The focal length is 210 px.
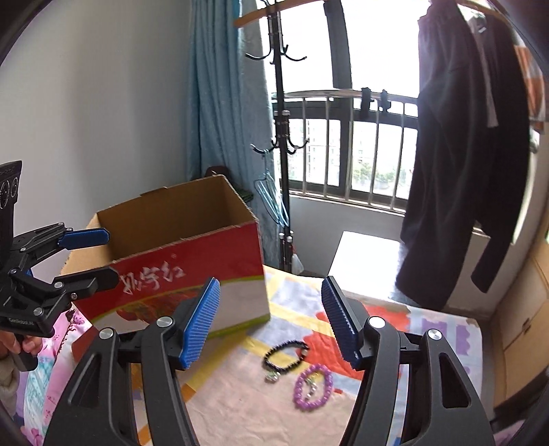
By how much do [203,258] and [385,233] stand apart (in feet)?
3.324

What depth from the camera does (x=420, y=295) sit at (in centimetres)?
56.7

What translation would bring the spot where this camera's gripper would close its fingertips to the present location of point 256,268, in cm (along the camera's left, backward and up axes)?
(1.9, -16.1, -1.6)

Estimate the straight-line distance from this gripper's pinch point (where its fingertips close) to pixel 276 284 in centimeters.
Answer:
32.2

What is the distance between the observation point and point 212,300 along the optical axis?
0.104 meters

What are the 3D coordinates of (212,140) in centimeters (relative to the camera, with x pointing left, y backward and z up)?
(32.8, -110.8, 51.6)

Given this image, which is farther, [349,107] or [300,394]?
[349,107]

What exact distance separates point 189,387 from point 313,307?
270 millimetres

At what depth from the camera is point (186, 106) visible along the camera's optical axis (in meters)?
1.105

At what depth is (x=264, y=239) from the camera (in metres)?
1.217

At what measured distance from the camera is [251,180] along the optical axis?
3.512 ft

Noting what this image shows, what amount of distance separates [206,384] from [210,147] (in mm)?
1195

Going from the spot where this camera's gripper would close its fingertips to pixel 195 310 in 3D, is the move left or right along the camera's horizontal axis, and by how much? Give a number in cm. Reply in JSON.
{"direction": "left", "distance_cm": 3.4}

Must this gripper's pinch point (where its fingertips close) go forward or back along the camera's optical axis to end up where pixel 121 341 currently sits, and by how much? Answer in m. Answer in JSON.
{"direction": "back", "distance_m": 0.067}

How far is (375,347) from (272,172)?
1058mm

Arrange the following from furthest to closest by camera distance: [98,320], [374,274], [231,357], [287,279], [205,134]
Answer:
[205,134]
[374,274]
[287,279]
[231,357]
[98,320]

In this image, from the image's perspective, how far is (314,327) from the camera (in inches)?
13.52

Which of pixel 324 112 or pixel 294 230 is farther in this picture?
pixel 294 230

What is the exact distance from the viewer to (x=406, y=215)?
82.4cm

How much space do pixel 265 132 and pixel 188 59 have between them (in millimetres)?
711

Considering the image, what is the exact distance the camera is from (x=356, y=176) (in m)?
1.033

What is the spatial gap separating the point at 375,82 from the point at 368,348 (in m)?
1.148

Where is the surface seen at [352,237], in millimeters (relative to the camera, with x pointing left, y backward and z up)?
(-381, -926, -33)

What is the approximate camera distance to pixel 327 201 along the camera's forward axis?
3.616ft

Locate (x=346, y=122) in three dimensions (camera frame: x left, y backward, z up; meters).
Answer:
(-0.383, -0.907, 0.539)

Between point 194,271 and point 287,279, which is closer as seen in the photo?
point 194,271

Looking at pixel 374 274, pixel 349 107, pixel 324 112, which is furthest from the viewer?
pixel 324 112
